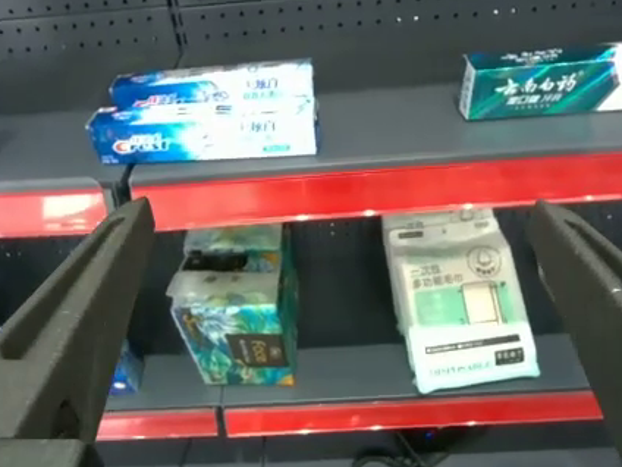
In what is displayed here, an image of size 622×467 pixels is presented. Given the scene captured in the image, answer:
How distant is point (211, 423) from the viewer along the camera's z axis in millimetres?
723

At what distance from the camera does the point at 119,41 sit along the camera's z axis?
63.9cm

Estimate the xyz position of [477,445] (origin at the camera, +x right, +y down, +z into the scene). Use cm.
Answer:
(35.0, 44.6, 101.7)

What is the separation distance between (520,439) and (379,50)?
0.861m

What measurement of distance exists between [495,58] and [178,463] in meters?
0.954

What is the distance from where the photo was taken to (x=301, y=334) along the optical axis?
78.5cm

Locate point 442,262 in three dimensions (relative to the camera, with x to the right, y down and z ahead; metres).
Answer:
(0.196, 0.044, 0.726)

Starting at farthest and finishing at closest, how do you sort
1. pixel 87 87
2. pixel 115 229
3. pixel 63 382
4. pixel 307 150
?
pixel 87 87 > pixel 307 150 > pixel 115 229 > pixel 63 382

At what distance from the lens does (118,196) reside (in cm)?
42.9

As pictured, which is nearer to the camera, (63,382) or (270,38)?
(63,382)

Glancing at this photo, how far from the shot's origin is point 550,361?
2.315 ft

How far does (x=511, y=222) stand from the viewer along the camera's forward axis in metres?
0.836

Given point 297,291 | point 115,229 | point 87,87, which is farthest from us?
point 297,291

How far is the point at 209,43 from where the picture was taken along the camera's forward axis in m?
0.639

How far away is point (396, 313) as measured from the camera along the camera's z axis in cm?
74.0

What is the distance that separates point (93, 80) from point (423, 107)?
397 mm

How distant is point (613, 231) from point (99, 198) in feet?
2.745

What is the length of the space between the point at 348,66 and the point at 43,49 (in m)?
0.413

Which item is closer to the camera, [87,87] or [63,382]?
[63,382]

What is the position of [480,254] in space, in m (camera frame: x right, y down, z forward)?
(0.254, 0.033, 0.729)

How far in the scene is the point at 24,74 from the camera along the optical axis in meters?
0.619

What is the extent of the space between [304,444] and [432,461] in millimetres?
260

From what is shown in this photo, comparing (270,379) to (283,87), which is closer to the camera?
(283,87)
